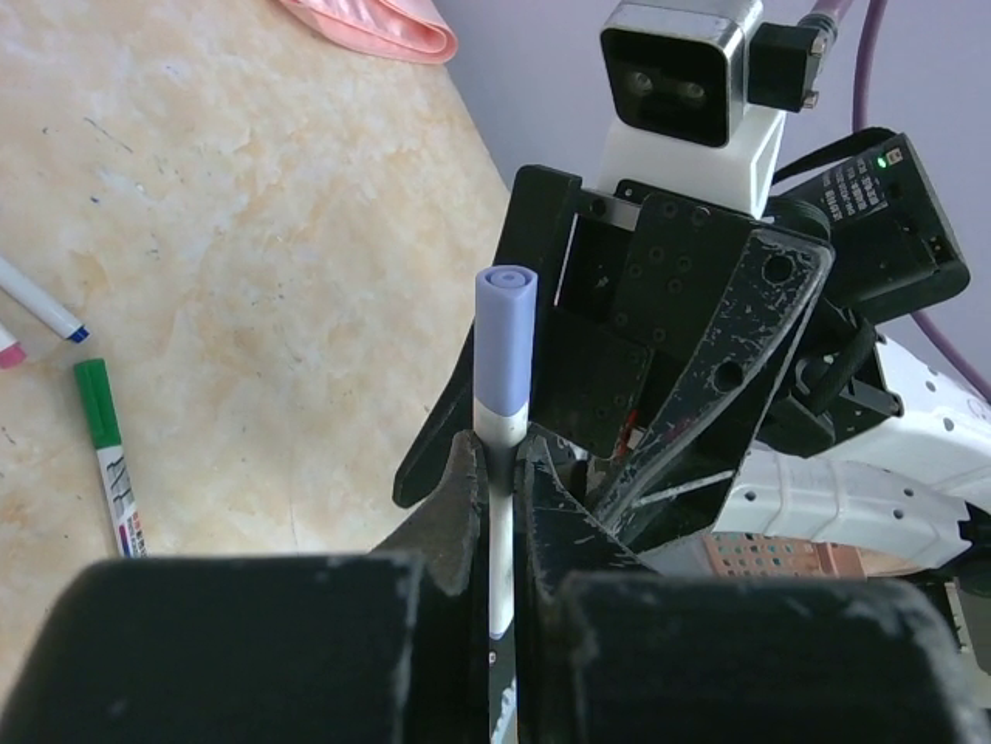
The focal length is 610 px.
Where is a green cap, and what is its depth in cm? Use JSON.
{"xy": [90, 372], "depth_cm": 26.9}
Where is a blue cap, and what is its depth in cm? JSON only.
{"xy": [504, 287], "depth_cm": 11.3}
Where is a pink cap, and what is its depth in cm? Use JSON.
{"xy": [11, 355], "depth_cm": 24.8}
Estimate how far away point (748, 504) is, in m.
0.421
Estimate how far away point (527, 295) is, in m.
0.115
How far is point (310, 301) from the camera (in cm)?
39.5
